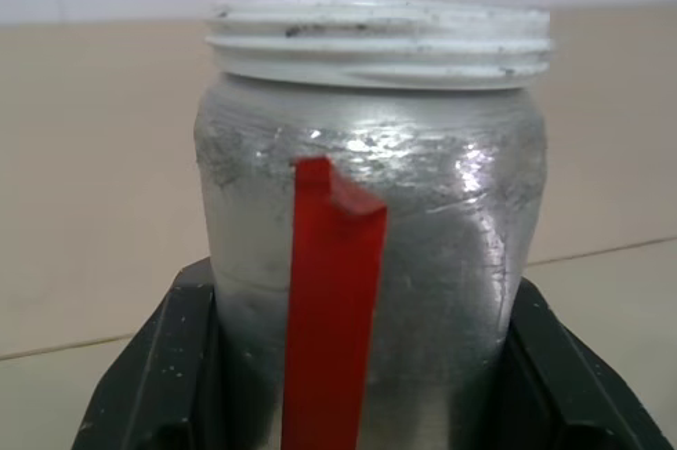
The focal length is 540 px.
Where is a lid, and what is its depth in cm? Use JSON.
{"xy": [369, 43], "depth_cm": 5.5}
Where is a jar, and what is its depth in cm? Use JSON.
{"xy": [405, 91], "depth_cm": 5.8}
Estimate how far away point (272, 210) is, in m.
0.059
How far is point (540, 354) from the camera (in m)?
0.066
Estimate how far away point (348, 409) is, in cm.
6.2
